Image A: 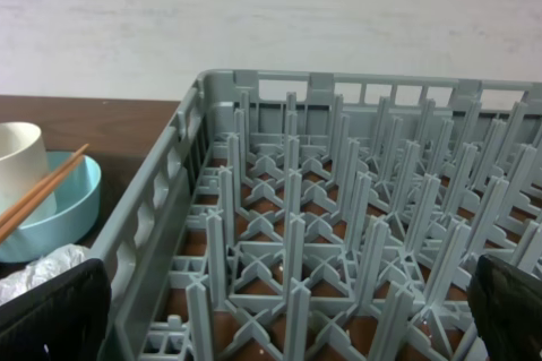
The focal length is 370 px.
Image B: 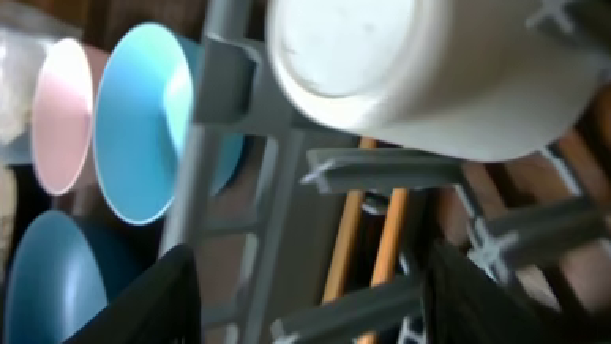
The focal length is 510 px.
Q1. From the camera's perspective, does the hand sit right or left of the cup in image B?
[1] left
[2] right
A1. [1] left

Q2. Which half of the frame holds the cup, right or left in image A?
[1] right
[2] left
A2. [2] left

